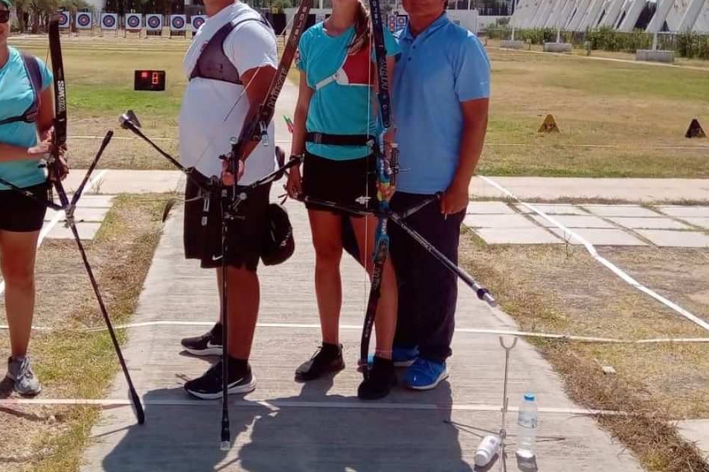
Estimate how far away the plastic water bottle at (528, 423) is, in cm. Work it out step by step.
Opposite edges: (529, 393), (526, 461)
Real size ≈ 23.7 cm
Apparent size = sqrt((529 - 526)^2 + (461 - 393)^2) = 68 px
Focal length ≈ 950 px
Distance = focal length * real size / apparent size = 950 * 23.7 / 68 = 331.1 cm
